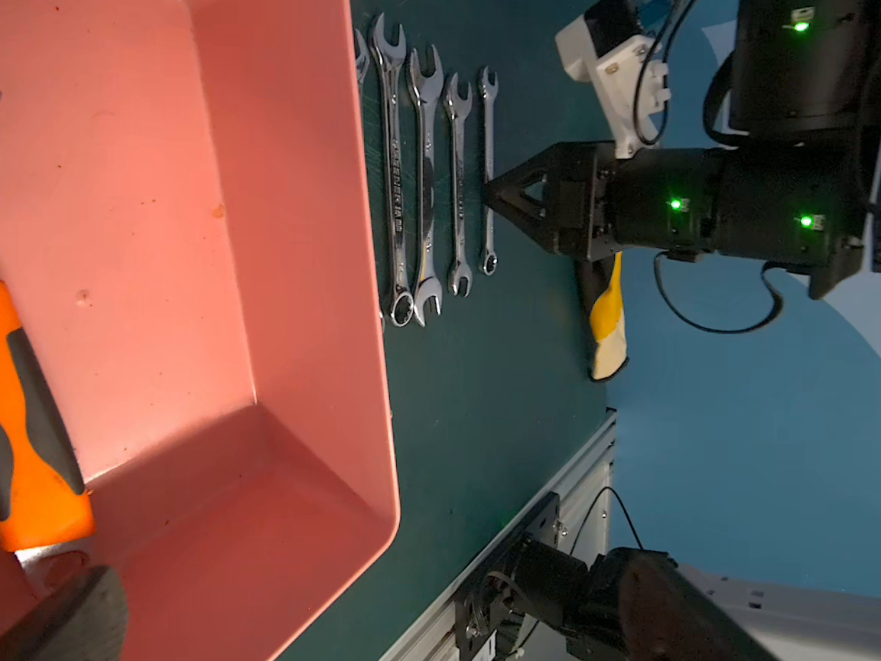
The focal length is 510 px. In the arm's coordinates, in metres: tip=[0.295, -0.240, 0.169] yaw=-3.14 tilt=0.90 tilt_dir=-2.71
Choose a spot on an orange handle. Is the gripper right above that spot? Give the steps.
Orange handle: at (11, 421)
Spot straight below the gripper: (78, 360)
Offset right in the picture ≈ -0.026 m
Offset up in the picture ≈ -0.011 m
Picture right, in the arm's axes = (cos(yaw), sin(yaw)) = (cos(-3.14), sin(-3.14)) = (-1.000, -0.002)
Picture up, in the arm's axes = (-sin(yaw), cos(yaw)) = (0.002, -1.000)
Move = offset right × picture right + offset up × picture up = -0.026 × (-1.000, -0.002) + (-0.011) × (0.002, -1.000) = (0.026, 0.011) m
Target = tip + move = (0.295, -0.240) + (0.026, 0.011) = (0.321, -0.229) m
Distance to move = √(0.026² + 0.011²) = 0.028 m
Lined up (within 0.02 m)? 0.028 ≥ 0.02, so no
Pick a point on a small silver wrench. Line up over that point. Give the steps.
Small silver wrench: at (423, 83)
Spot straight below the gripper: (78, 360)
Offset right in the picture ≈ 0.210 m
Offset up in the picture ≈ 0.121 m
Picture right, in the arm's axes = (cos(yaw), sin(yaw)) = (cos(-3.14), sin(-3.14)) = (-1.000, -0.002)
Picture up, in the arm's axes = (-sin(yaw), cos(yaw)) = (0.002, -1.000)
Move = offset right × picture right + offset up × picture up = 0.210 × (-1.000, -0.002) + 0.121 × (0.002, -1.000) = (-0.210, -0.121) m
Target = tip + move = (0.295, -0.240) + (-0.210, -0.121) = (0.085, -0.361) m
Distance to move = √((-0.210)² + (-0.121)²) = 0.242 m
Lined up before moving (within 0.02 m)? 0.242 ≥ 0.02, so no
